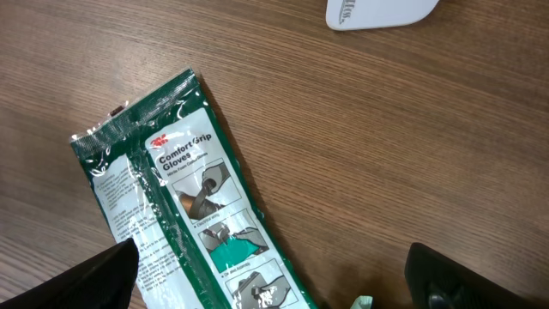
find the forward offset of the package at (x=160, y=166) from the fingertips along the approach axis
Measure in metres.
Close to 0.143 metres.
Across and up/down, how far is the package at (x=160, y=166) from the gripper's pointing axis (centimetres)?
The gripper should go 9.7 centimetres to the left and 4.0 centimetres down.
